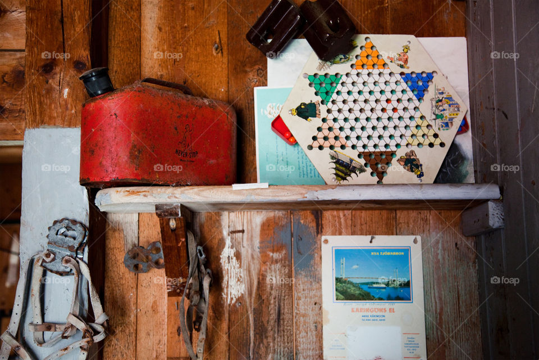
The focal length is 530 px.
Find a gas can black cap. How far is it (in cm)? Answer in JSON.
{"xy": [97, 81], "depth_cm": 92.2}
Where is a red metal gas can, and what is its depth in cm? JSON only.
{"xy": [154, 135], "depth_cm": 90.0}
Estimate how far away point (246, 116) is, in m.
1.06
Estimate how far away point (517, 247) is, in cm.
88.6
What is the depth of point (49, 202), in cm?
100.1
